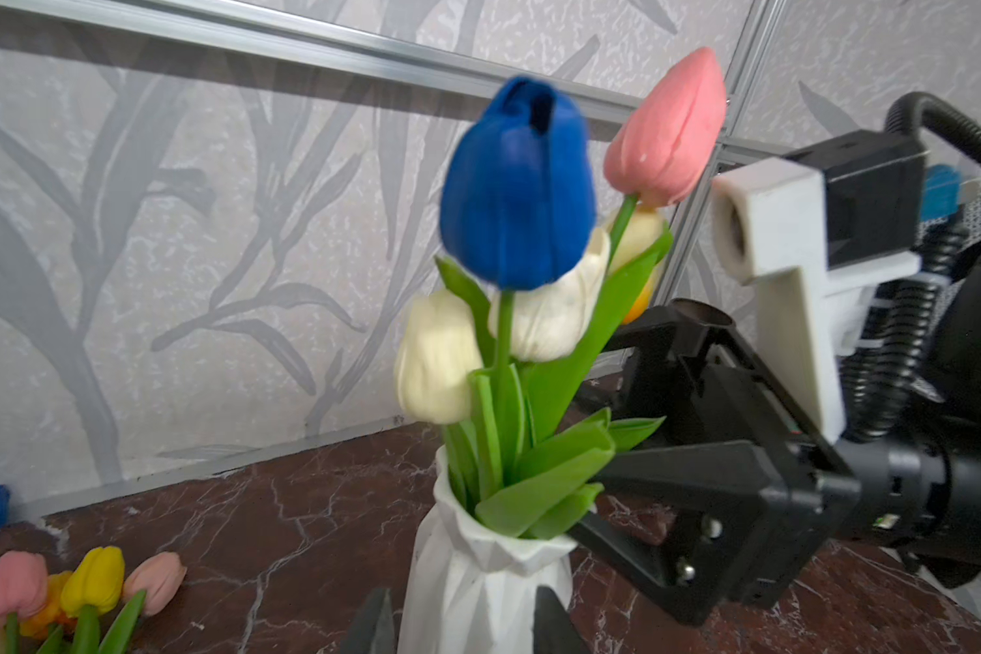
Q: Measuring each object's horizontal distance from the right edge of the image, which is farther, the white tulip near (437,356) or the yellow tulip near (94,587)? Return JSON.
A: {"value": "the yellow tulip"}
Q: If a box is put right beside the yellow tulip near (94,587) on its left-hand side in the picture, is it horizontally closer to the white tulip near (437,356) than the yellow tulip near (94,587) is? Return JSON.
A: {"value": "no"}
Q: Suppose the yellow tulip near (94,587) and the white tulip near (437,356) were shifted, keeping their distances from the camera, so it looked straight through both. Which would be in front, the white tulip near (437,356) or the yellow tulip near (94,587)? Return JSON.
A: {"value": "the white tulip"}
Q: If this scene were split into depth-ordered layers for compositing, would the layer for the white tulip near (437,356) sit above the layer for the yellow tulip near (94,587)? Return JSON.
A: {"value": "yes"}
